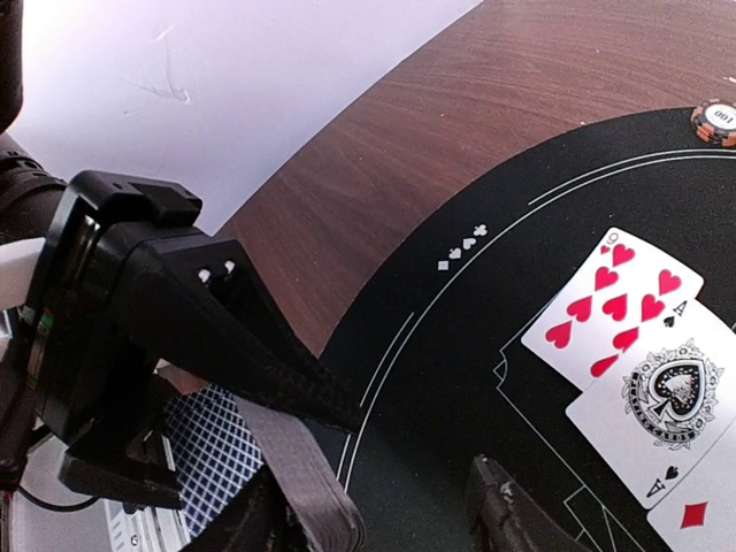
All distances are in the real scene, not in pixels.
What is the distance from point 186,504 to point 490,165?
10.48 inches

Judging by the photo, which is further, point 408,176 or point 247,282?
point 408,176

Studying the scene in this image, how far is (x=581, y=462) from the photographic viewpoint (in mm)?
139

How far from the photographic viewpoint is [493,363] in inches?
7.37

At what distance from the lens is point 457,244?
0.789 ft

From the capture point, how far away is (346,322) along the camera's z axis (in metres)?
0.252

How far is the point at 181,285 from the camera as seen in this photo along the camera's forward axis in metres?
0.086

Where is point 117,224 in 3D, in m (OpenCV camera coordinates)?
(-0.066, -0.012, 0.085)

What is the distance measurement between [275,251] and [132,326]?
0.266 metres

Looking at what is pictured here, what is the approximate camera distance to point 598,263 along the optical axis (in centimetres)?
18.3

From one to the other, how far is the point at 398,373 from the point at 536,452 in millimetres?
88

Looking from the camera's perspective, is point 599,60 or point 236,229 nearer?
point 599,60

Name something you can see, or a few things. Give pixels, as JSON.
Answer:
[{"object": "deck", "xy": [207, 449]}]

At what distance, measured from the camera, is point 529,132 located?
0.264 meters

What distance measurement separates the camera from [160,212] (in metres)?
0.106

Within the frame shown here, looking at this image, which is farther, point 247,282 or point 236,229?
point 236,229

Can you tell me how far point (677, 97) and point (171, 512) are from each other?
1.635 feet

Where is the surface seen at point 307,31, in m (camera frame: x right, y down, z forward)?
(-0.082, -0.299, 0.416)
